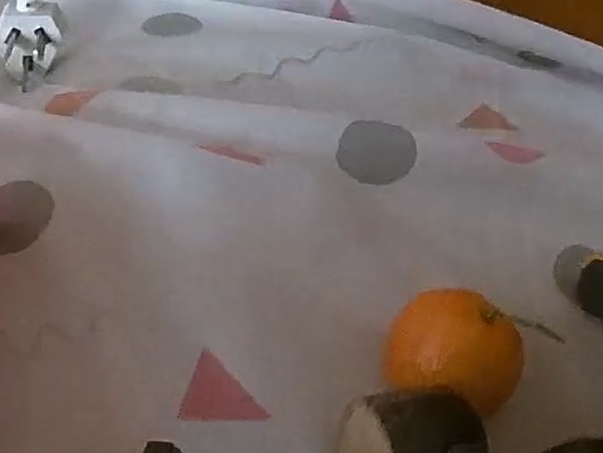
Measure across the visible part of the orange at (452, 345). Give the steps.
Physical size ≈ 4.0 cm
Opposite edges: (392, 326), (522, 368)
Size in the image = √((522 − 392)² + (368 − 326)²) = 137 px
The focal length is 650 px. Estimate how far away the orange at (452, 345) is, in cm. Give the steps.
Depth = focal length × physical size ÷ size in the image = 650 × 4.0 ÷ 137 = 19.0 cm
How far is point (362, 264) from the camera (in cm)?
21.8
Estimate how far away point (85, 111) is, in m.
0.230
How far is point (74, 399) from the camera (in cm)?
16.2
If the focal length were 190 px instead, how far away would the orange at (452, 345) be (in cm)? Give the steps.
Depth = focal length × physical size ÷ size in the image = 190 × 4.0 ÷ 137 = 5.5 cm
